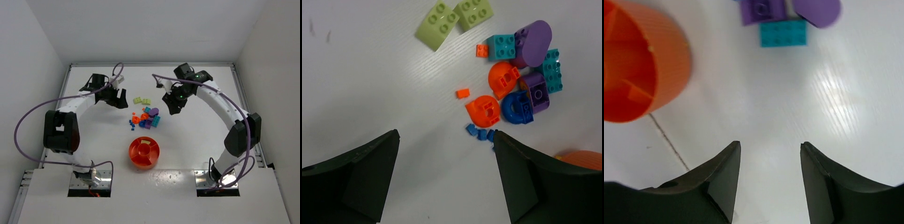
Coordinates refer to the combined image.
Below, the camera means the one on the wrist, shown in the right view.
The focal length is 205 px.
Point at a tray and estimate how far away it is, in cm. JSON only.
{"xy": [661, 82], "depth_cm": 23.7}
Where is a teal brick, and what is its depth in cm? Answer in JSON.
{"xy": [783, 32], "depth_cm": 26.7}
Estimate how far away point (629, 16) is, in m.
0.209
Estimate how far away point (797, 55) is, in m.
0.294
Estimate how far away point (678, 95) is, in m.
0.338
